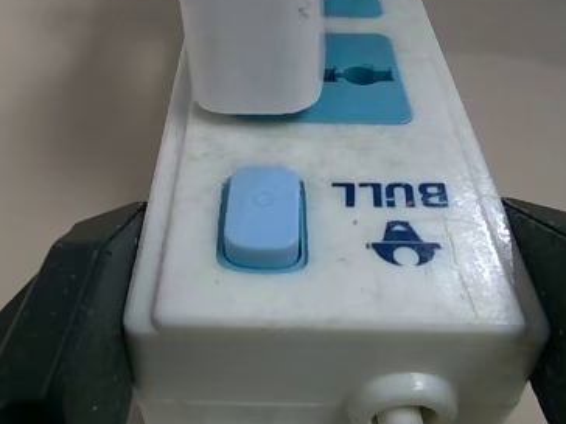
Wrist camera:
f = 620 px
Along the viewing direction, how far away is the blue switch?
Approximately 87 mm.
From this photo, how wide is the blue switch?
Close to 12 mm.
